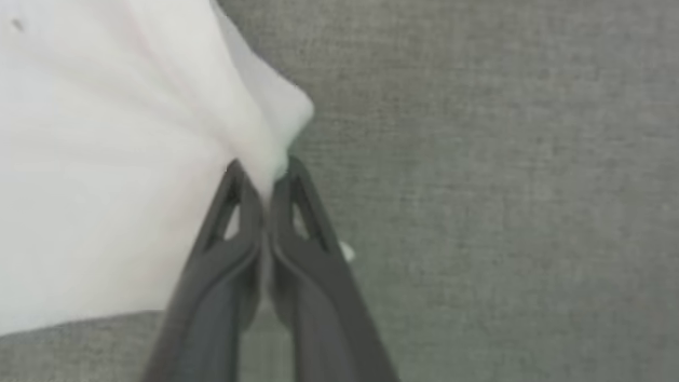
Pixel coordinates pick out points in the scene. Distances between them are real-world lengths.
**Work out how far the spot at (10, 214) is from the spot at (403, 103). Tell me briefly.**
10.3 centimetres or so.

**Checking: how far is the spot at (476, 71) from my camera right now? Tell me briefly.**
Depth: 13.7 centimetres.

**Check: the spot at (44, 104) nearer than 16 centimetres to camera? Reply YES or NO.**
YES.

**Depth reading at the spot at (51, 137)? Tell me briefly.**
It's roughly 12.3 centimetres from the lens.

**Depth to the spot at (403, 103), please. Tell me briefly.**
Roughly 13.5 centimetres.

